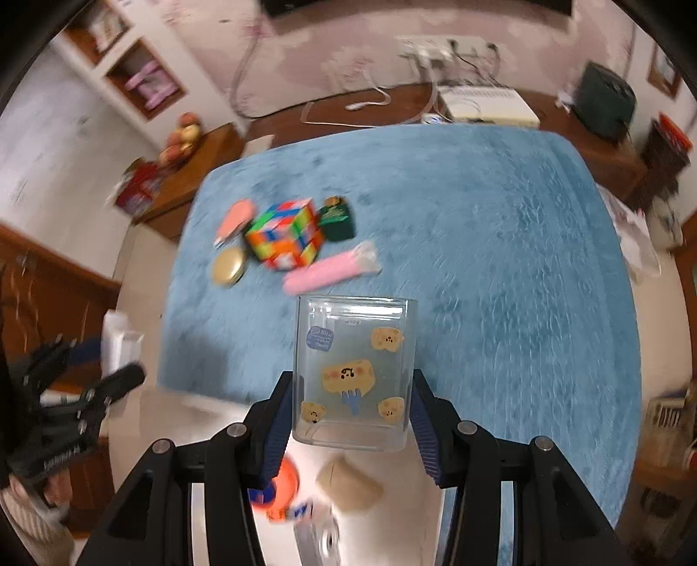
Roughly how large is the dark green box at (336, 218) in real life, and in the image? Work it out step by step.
Real size ~ 3.8 cm
Opposite edges: (317, 223), (353, 215)
Size in the image = sqrt((353 - 317)**2 + (223 - 215)**2) = 37 px
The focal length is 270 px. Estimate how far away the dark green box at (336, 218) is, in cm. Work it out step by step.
Distance = focal length * real size / size in the image = 270 * 3.8 / 37 = 27.7 cm
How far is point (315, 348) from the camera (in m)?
0.102
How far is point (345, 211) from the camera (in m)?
0.272
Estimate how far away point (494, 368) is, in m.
0.224
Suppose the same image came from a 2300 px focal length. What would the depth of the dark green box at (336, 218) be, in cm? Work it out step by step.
Distance = focal length * real size / size in the image = 2300 * 3.8 / 37 = 236.2 cm
